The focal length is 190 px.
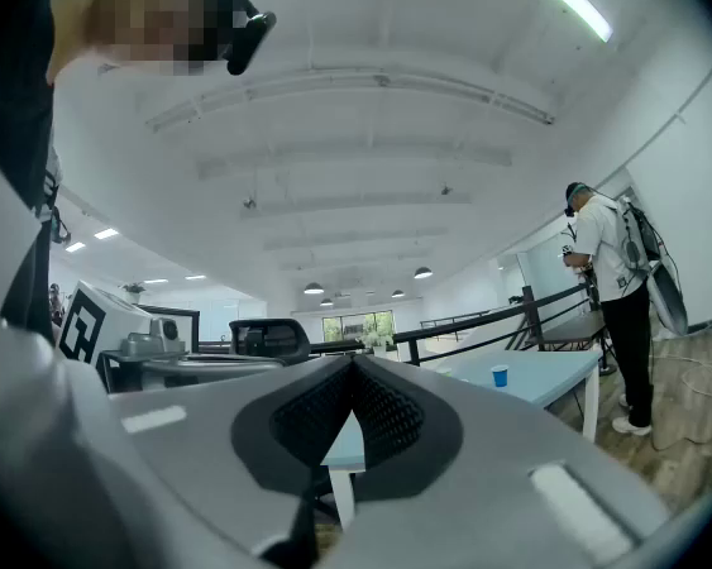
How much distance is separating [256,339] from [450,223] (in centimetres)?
595.1

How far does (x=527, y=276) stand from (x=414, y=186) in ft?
14.591

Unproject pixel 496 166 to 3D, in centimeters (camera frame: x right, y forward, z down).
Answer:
(284.7, 285.0, -230.2)

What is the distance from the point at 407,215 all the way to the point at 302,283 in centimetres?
476.2

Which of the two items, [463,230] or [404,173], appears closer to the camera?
[404,173]

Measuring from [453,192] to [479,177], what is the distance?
74.6 cm

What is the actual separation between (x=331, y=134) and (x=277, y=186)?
4.900 ft

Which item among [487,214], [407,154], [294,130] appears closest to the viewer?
[294,130]

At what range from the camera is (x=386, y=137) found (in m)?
2.385

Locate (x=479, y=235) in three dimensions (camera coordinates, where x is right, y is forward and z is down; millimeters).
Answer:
(3276, 4375, -1219)

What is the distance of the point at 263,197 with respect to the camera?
3392mm

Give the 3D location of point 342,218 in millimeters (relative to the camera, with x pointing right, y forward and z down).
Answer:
(-353, 4557, -1659)

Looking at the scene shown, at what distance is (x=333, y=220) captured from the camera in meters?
4.643

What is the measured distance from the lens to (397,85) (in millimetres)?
1455

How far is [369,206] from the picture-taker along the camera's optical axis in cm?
404.4

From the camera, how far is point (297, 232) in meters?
4.862

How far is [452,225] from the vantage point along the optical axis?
5.400m

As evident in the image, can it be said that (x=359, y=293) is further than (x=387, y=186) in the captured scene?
Yes

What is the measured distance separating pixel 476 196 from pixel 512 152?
1.566 m

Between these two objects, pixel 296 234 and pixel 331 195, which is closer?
pixel 331 195

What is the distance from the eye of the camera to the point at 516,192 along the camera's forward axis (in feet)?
9.533

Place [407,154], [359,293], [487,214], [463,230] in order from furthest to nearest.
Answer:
1. [359,293]
2. [463,230]
3. [487,214]
4. [407,154]

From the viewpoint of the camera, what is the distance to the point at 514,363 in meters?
0.882
